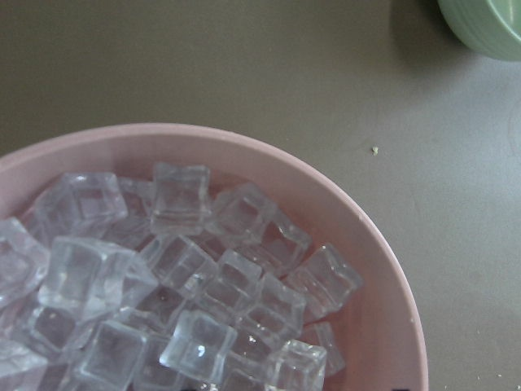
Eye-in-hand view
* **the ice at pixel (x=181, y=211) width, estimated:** 2.3 centimeters
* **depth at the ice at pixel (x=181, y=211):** 15.6 centimeters
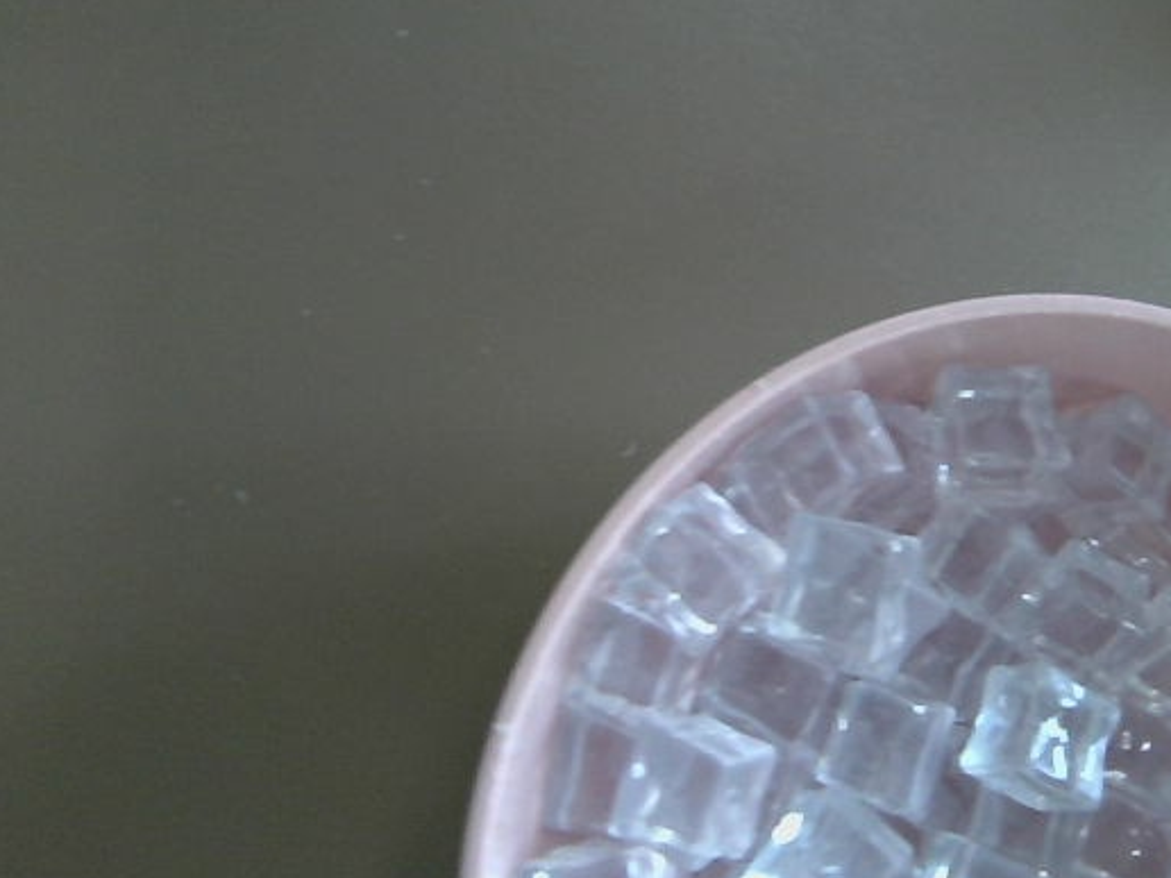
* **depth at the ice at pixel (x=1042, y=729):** 21.8 centimeters
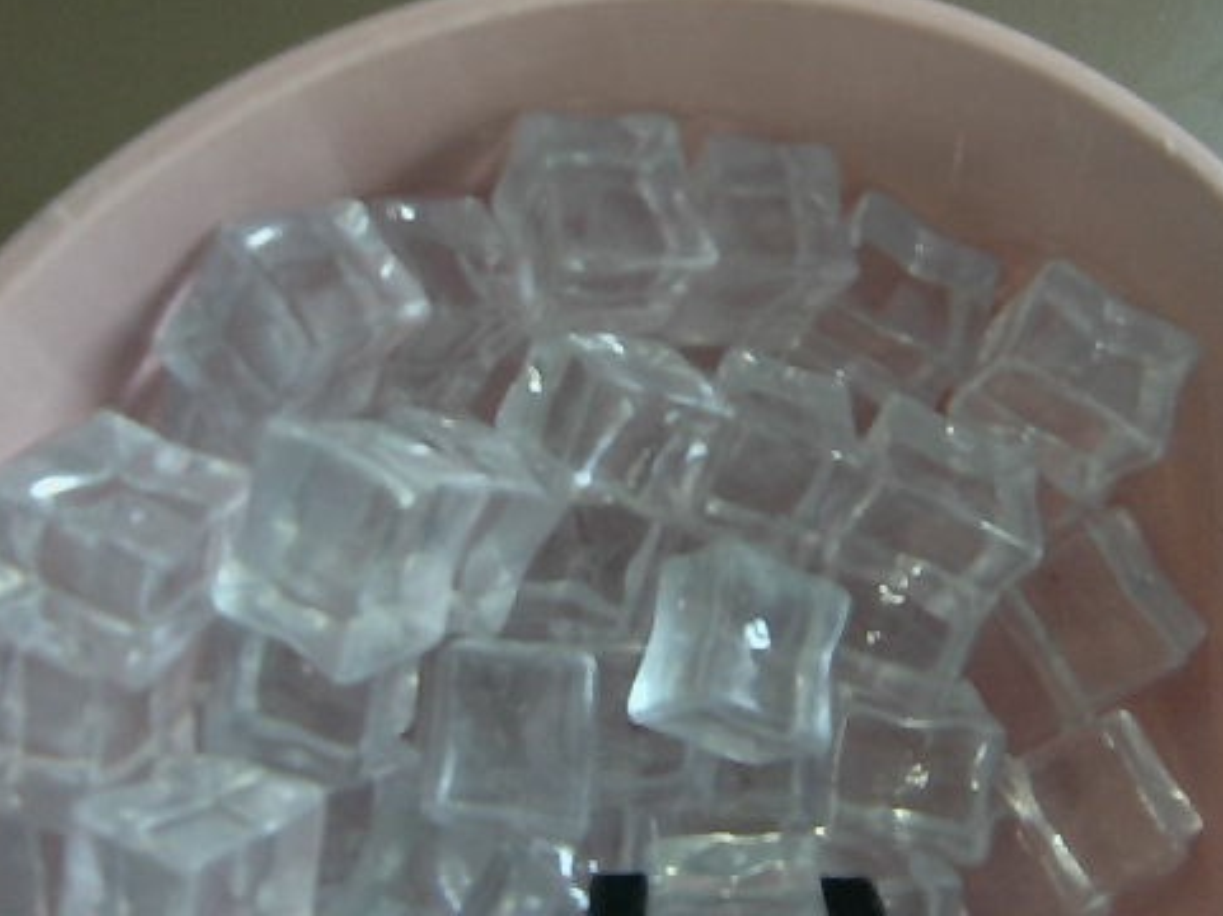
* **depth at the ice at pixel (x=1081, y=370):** 17.2 centimeters
